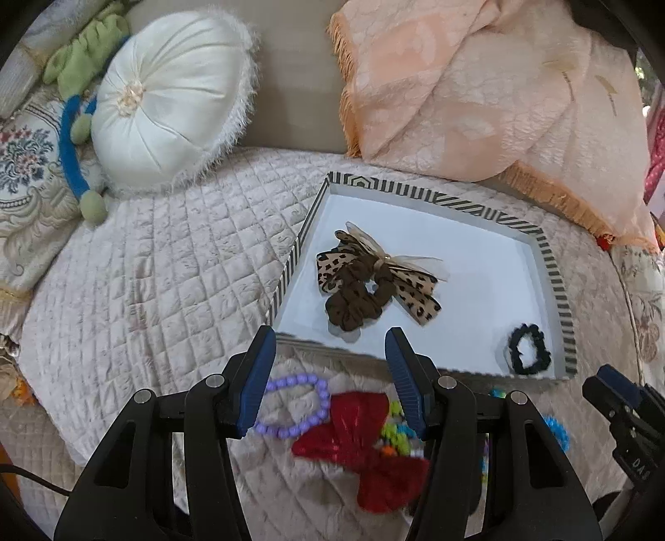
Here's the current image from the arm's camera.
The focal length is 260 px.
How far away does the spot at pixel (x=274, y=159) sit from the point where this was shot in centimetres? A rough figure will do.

43 cm

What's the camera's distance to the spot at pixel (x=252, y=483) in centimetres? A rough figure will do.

15 cm

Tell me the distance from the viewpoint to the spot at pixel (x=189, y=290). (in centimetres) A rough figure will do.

26 cm

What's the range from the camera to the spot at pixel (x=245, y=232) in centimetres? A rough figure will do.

31 cm

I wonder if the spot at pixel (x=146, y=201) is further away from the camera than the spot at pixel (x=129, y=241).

yes

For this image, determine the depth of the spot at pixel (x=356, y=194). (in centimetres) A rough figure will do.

34 cm

